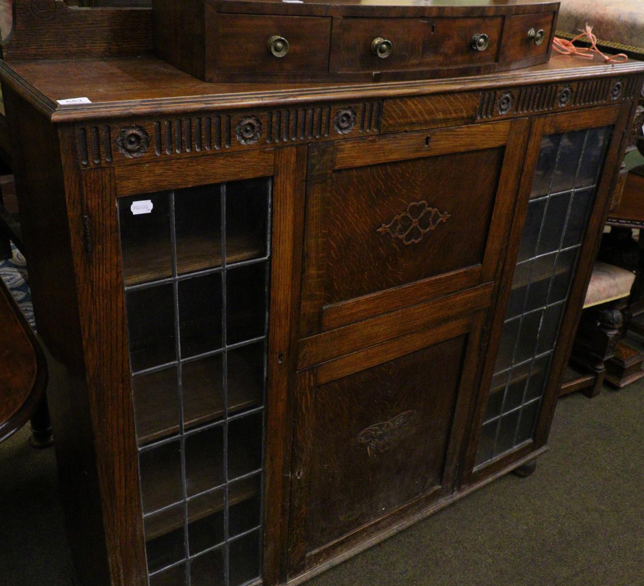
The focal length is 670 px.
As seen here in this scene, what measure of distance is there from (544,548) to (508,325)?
2.31ft

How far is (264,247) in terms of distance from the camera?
4.30 ft

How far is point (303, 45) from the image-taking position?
1228 millimetres

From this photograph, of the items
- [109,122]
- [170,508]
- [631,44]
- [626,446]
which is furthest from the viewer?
[626,446]

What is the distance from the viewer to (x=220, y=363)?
138 centimetres

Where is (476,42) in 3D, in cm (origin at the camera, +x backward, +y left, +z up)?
(-141, -32, 53)

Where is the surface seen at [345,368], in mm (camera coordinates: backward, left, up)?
(-1575, -55, -178)

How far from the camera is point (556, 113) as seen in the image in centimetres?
162

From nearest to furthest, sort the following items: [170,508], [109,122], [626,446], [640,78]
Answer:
[109,122] → [170,508] → [640,78] → [626,446]

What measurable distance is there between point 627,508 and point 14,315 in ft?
6.47

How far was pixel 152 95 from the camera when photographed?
1.09 meters

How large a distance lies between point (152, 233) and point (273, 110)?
301 mm

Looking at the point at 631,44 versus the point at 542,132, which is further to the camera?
the point at 631,44

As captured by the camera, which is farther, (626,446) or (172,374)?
(626,446)

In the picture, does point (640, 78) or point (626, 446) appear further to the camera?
point (626, 446)

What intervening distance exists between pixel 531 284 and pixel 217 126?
1.14 meters

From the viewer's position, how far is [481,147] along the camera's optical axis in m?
1.52

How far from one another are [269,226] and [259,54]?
0.31 metres

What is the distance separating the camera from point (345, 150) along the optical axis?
4.25ft

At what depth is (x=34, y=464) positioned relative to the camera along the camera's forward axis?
2264mm

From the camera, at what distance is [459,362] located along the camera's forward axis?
1852 millimetres

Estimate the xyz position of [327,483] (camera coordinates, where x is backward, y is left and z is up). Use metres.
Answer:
(-1.73, -0.01, -0.49)

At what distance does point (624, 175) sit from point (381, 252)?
1.21 metres
